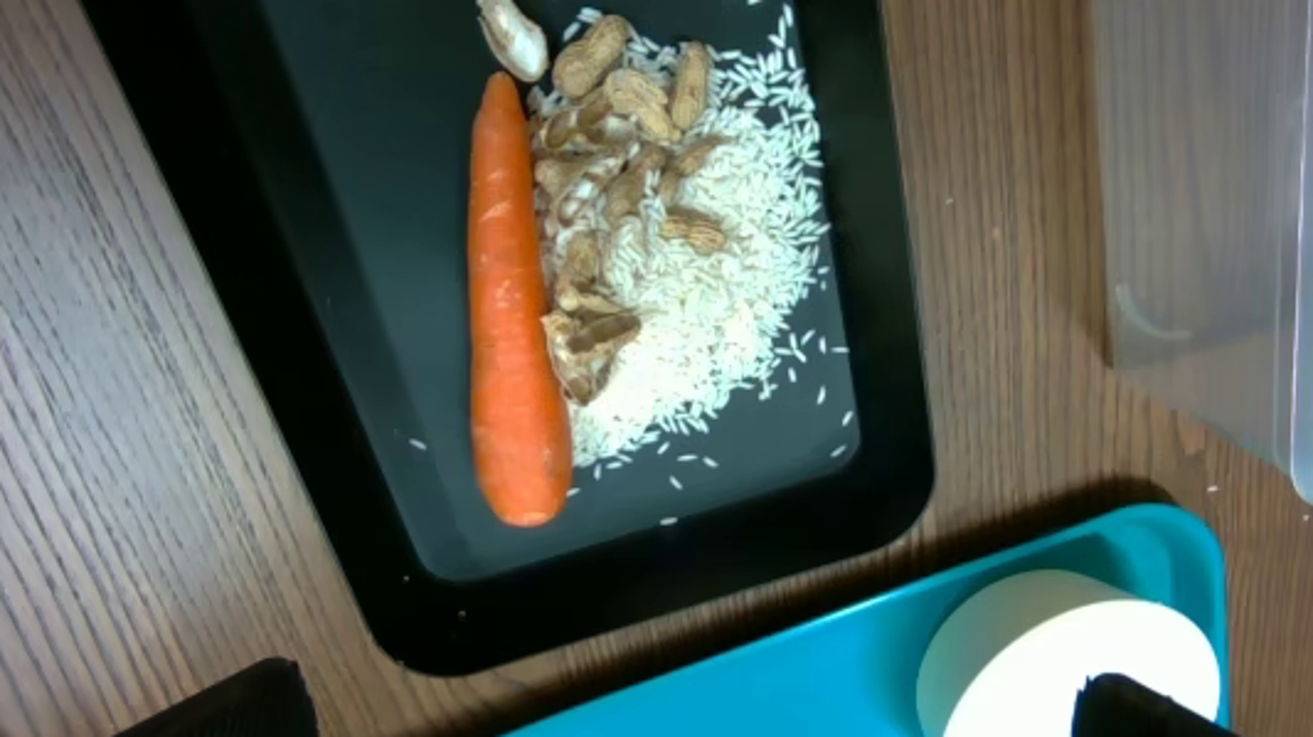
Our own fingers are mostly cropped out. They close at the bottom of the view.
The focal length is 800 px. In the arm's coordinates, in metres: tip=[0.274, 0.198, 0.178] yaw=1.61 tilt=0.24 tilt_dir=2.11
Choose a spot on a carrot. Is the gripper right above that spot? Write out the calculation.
Carrot: at (521, 407)
Spot straight below the gripper: (579, 359)
Gap right in the picture ≈ -0.019 m
Gap up in the picture ≈ -0.014 m
Picture right, in the arm's axes = (cos(yaw), sin(yaw)) = (cos(1.61), sin(1.61)) = (-0.039, 0.999)
Picture up, in the arm's axes = (-sin(yaw), cos(yaw)) = (-0.999, -0.039)
Move = gap right × picture right + gap up × picture up = -0.019 × (-0.039, 0.999) + (-0.014) × (-0.999, -0.039) = (0.015, -0.018) m
Target = tip + move = (0.274, 0.198) + (0.015, -0.018) = (0.289, 0.180) m
Distance to move = √(0.015² + (-0.018)²) = 0.023 m
Lined up (within 0.02 m)? 0.023 ≥ 0.02, so no
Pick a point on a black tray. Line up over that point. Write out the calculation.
Black tray: at (301, 77)
Spot straight below the gripper: (579, 359)
Gap right in the picture ≈ -0.074 m
Gap up in the picture ≈ 0.079 m
Picture right, in the arm's axes = (cos(yaw), sin(yaw)) = (cos(1.61), sin(1.61)) = (-0.039, 0.999)
Picture up, in the arm's axes = (-sin(yaw), cos(yaw)) = (-0.999, -0.039)
Move = gap right × picture right + gap up × picture up = -0.074 × (-0.039, 0.999) + 0.079 × (-0.999, -0.039) = (-0.076, -0.077) m
Target = tip + move = (0.274, 0.198) + (-0.076, -0.077) = (0.198, 0.121) m
Distance to move = √((-0.076)² + (-0.077)²) = 0.108 m
Already lined up (within 0.02 m)? 0.108 ≥ 0.02, so no
